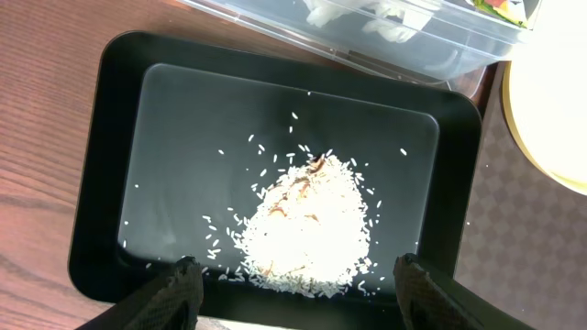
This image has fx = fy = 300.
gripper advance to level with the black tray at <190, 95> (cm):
16.8
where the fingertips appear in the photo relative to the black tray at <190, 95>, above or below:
below
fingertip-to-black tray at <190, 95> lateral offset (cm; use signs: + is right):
-8.4
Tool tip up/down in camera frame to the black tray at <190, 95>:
up
